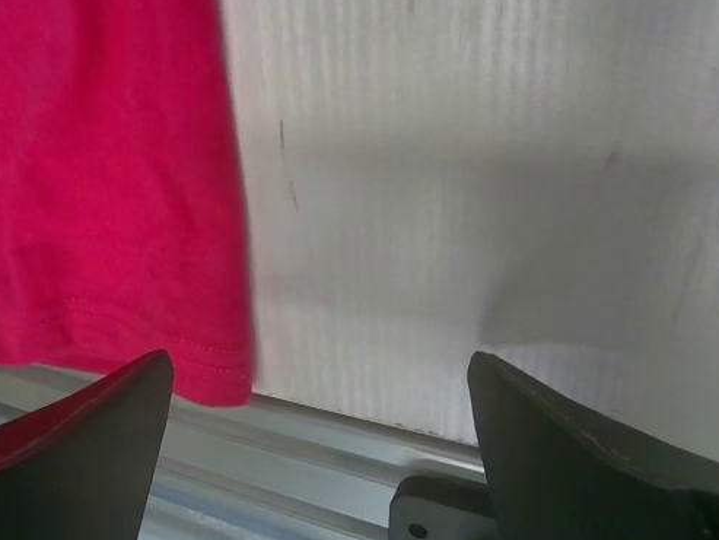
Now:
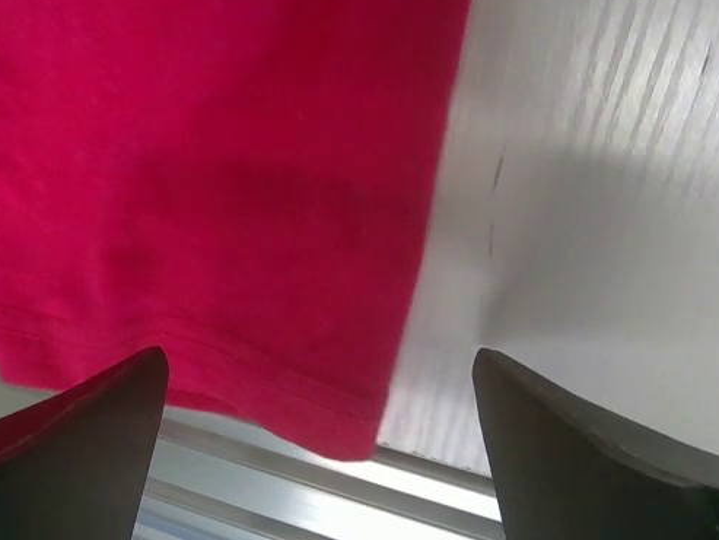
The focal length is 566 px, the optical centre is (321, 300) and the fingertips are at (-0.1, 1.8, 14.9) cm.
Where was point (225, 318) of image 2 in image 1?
[115, 293]
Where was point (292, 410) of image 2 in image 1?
[175, 368]
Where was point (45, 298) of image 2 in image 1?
out of view
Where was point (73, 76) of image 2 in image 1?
out of view
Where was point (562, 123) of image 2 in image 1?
[314, 90]
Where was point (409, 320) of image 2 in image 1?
[251, 276]
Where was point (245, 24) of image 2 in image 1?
[68, 49]
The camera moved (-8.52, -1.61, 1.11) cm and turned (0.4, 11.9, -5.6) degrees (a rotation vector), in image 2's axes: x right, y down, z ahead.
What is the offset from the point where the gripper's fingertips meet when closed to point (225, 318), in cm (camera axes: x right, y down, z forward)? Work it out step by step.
Match in image 1: (115, 293)
Lens distortion: small
Without the rotation = (115, 293) rotated by (-0.4, -11.9, 5.6) degrees = (-29, 268)
Parallax in x = -29 - 225 = -254 px
Pixels from centre = -29 - 321 = -350 px
Depth = (focal length * move right - pixels from centre * move ahead) / parallax = (566 * (-8.52) - (-350) * 1.11) / (-254) = (-4822.32 - (-388.5)) / (-254) = -4433.82 / (-254) = 17.5 cm
Right of the camera = (x - centre x) * depth / focal length = (225 - 321) * 17.5 / 566 = -3.0 cm
Down from the camera = (y - centre y) * depth / focal length = (318 - 300) * 17.5 / 566 = 0.6 cm
Offset = (right, down, depth) - fingertips = (-3.0, 0.6, 17.5) - (-0.1, 1.8, 14.9) = (-2.9, -1.2, 2.6) cm
Between the fingers? no
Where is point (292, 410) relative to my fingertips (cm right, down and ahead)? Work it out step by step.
Match in image 1: (175, 368)
Lens distortion: small
Without the rotation = (175, 368) rotated by (-0.4, -11.9, 5.6) degrees = (34, 356)
Parallax in x = 34 - 292 = -258 px
Pixels from centre = 34 - 321 = -287 px
Depth = (focal length * move right - pixels from centre * move ahead) / parallax = (566 * (-8.52) - (-287) * 1.11) / (-258) = (-4822.32 - (-318.57)) / (-258) = -4503.75 / (-258) = 17.5 cm
Right of the camera = (x - centre x) * depth / focal length = (292 - 321) * 17.5 / 566 = -0.9 cm
Down from the camera = (y - centre y) * depth / focal length = (410 - 300) * 17.5 / 566 = 3.4 cm
Offset = (right, down, depth) - fingertips = (-0.9, 3.4, 17.5) - (-0.1, 1.8, 14.9) = (-0.8, 1.6, 2.6) cm
Between the fingers? no
